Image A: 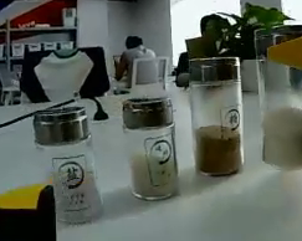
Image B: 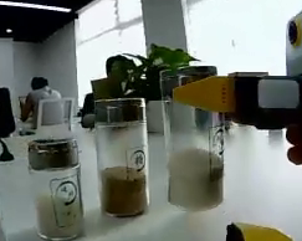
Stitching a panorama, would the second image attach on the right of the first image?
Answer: yes
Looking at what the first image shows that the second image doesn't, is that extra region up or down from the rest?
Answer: down
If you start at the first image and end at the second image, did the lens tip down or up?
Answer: up
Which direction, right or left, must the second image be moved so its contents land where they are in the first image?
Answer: right
